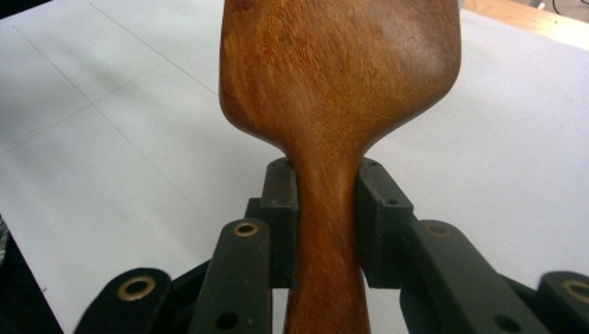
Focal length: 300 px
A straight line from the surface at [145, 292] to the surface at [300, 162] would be 4.8 cm long.
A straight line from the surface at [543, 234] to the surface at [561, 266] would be 2.2 cm long.
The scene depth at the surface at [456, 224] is 21.7 cm.
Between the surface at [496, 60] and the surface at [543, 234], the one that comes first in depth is the surface at [543, 234].
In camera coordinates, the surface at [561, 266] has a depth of 19.8 cm.
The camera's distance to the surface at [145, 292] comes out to 5.6 cm.
